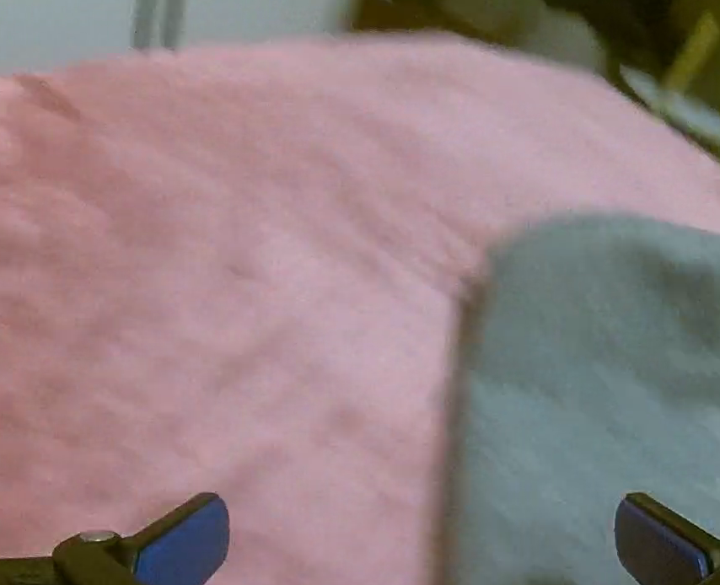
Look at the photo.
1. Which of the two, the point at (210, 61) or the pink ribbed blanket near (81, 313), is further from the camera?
The point at (210, 61)
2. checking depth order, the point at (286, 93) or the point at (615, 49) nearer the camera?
The point at (286, 93)
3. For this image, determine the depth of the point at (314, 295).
32.1 cm
